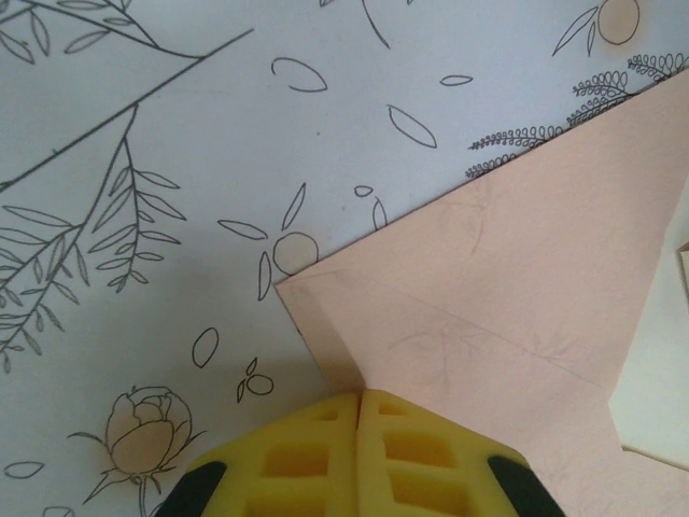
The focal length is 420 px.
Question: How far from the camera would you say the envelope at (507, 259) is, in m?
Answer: 0.097 m

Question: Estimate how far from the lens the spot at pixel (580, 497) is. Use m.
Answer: 0.118 m

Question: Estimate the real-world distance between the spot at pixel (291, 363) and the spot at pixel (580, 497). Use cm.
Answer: 9.5 cm

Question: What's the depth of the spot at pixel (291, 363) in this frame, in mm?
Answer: 88 mm

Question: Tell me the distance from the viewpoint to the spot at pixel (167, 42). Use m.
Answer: 0.072 m

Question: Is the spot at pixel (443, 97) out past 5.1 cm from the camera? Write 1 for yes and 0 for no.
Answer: 1

